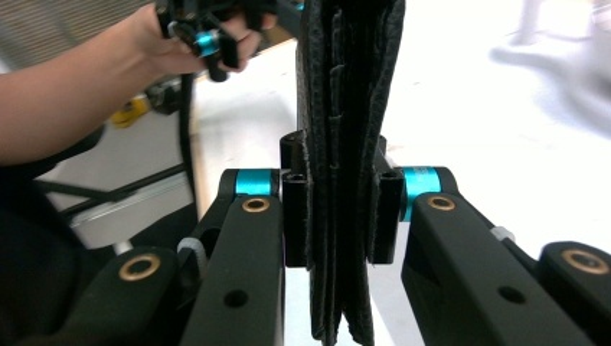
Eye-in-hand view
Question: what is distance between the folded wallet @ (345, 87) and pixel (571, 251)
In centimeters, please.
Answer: 6 cm

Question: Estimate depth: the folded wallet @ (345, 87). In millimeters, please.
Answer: 83 mm

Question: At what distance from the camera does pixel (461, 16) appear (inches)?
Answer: 18 in

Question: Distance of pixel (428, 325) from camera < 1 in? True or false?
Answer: false

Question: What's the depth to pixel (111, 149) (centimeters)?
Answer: 210 cm

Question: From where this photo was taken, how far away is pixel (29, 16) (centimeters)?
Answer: 140 cm

